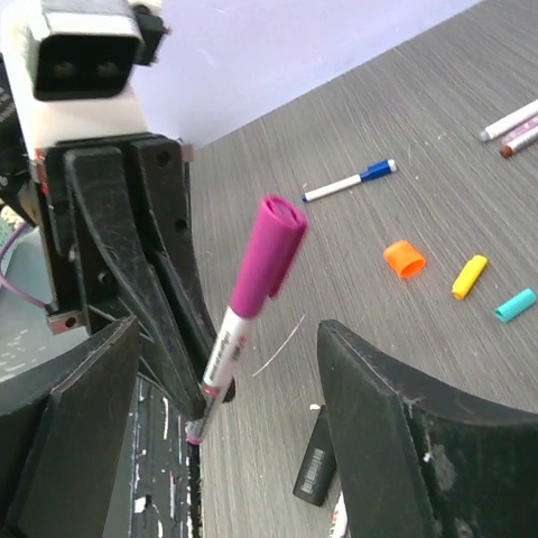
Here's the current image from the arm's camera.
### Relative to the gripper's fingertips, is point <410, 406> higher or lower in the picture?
Lower.

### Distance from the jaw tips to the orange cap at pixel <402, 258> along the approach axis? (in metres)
0.191 metres.

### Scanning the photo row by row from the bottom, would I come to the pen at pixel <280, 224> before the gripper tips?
No.

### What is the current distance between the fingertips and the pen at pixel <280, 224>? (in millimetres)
50 millimetres.

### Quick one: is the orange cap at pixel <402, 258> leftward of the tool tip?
No.

